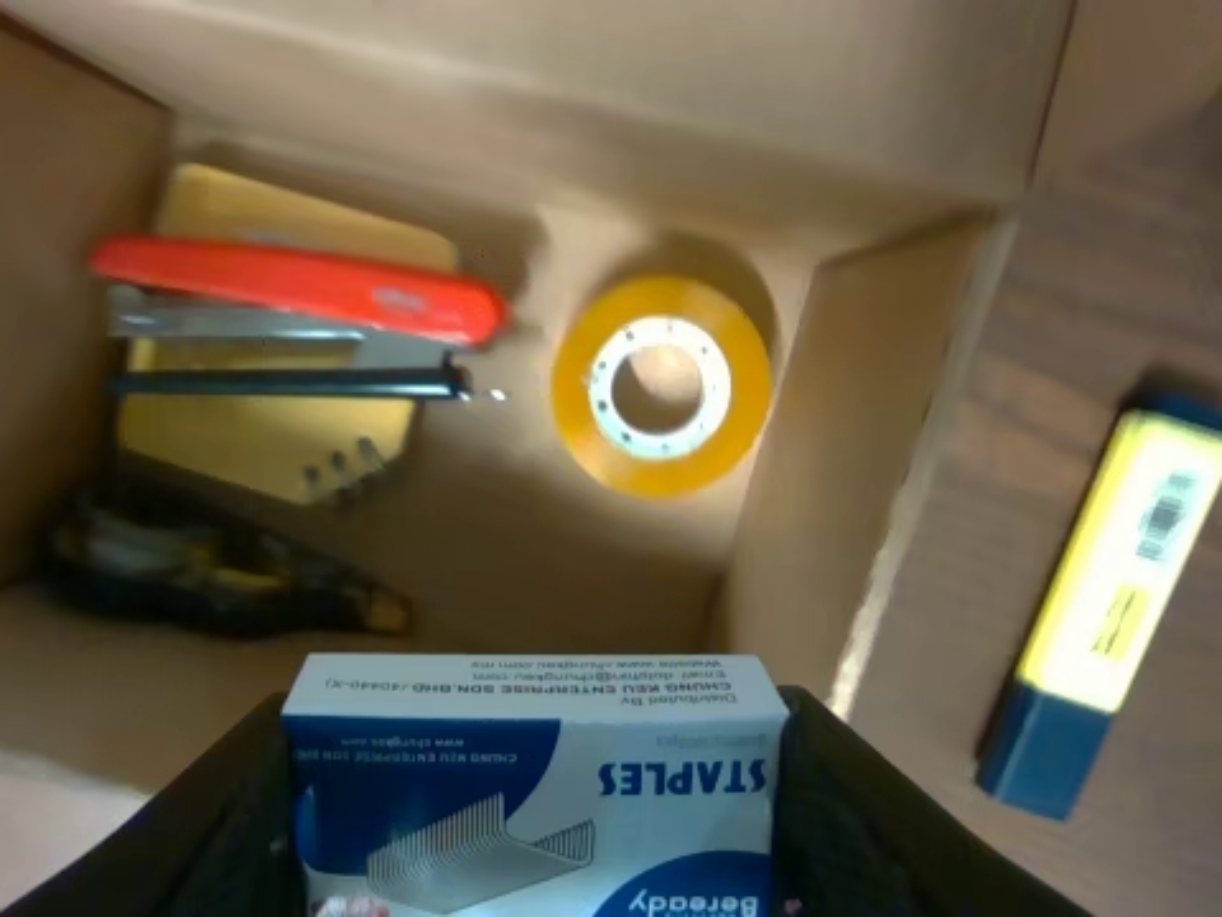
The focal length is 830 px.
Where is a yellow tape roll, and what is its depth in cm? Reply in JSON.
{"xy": [650, 314], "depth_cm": 20.7}
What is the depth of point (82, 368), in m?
0.21
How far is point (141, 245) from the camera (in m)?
0.20
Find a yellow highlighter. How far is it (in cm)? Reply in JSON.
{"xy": [1172, 449], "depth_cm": 20.4}
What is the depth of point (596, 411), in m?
0.21
